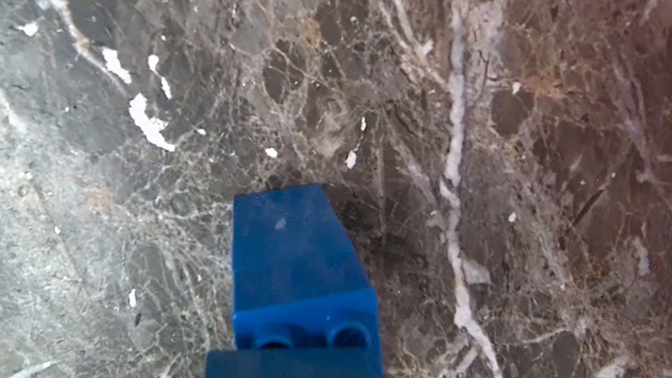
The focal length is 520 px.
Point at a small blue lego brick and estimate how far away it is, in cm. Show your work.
Location: (303, 291)
Endpoints: (233, 280), (367, 279)
Span in pixels = sqrt((367 - 233)**2 + (280 - 279)**2) = 134 px
True span ~ 3.3 cm
Distance from the camera = focal length * true span / span in pixels = 520 * 3.3 / 134 = 12.8 cm
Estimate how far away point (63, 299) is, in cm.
18.5
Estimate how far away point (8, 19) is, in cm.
16.7
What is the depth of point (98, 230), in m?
0.182
